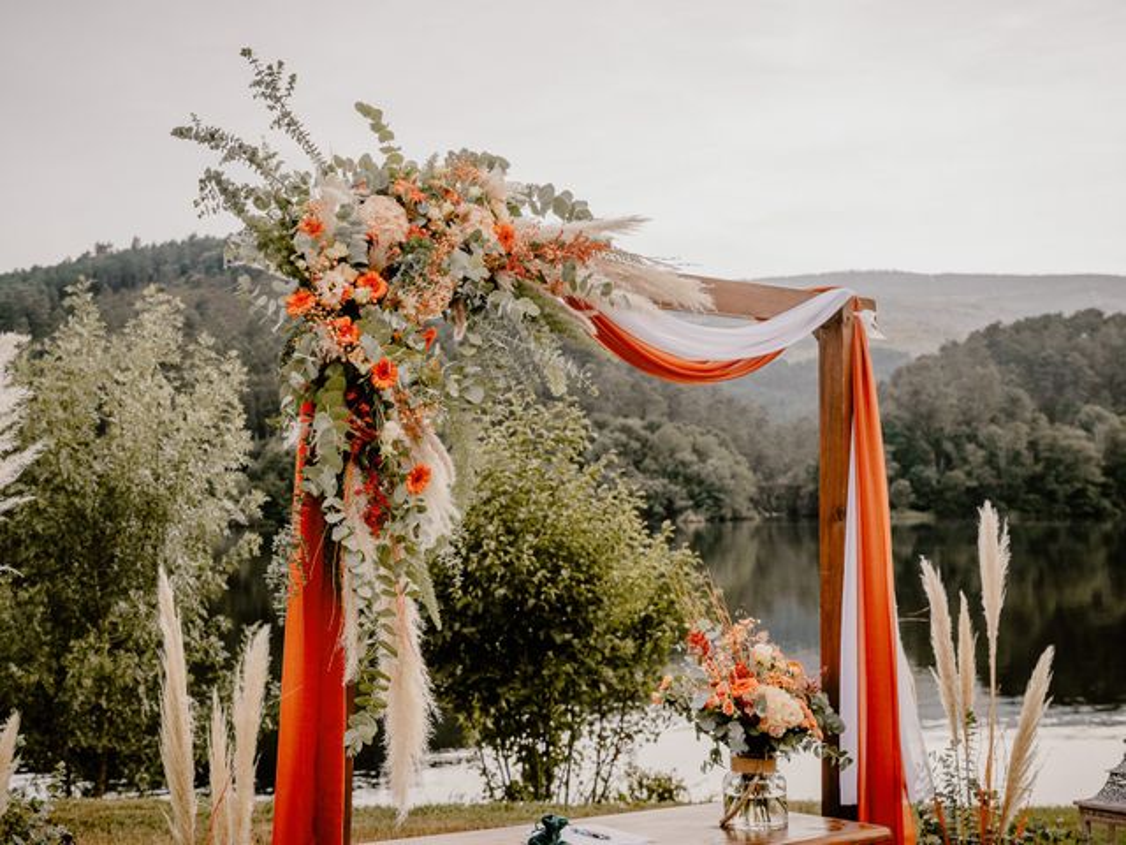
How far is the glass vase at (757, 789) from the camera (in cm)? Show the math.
Edge pixels: (753, 758), (753, 832)
True size ≈ 24.2 cm
Size in the image = 832 - 758 = 74 px
Focal length ≈ 1230 px
Depth = focal length · true size / size in the image = 1230 · 24.2 / 74 = 402.2 cm
